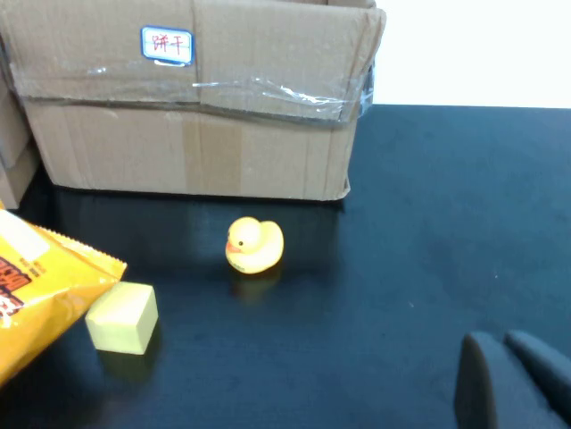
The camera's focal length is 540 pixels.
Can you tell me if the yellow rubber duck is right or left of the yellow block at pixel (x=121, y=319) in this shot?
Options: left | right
right
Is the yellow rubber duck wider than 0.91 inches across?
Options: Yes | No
Yes
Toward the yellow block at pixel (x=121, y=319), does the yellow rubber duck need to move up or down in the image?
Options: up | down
down
